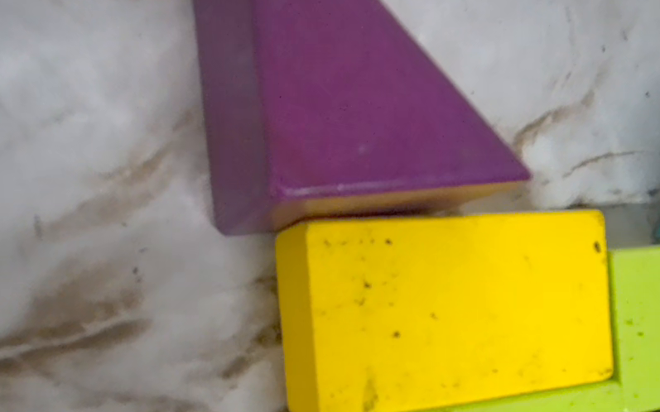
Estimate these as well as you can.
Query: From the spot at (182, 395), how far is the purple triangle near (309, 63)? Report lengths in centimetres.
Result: 5.2 cm
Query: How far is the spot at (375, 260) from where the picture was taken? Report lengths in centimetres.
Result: 8.9 cm
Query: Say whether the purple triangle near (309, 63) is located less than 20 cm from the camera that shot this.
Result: yes
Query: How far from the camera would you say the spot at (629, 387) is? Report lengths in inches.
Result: 4.2 in
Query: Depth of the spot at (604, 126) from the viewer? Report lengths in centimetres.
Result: 13.5 cm
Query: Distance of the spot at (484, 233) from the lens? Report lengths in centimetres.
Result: 9.8 cm
